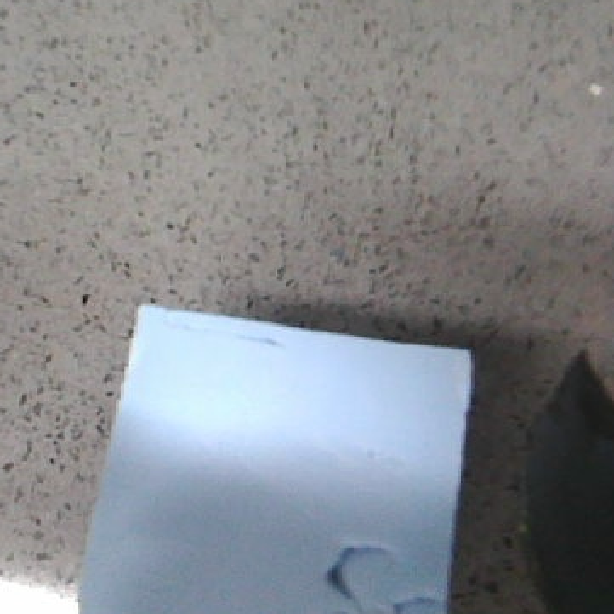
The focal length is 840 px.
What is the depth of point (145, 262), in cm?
22.2
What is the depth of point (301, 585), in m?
0.138
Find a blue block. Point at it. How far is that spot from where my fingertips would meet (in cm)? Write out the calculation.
Where the fingertips would meet: pixel (247, 489), depth ≈ 11.7 cm
Blue block: pixel (271, 538), depth ≈ 14.0 cm
Ahead = object depth - fingertip depth = 14.0 - 11.7 = 2.3 cm
Right of the fingertips ≈ 0.5 cm
Down from the fingertips ≈ 1.5 cm
Total distance = √(ahead² + right² + down²) = √(2.3² + 0.5² + 1.5²) = 2.8 cm
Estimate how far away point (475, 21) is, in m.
0.224
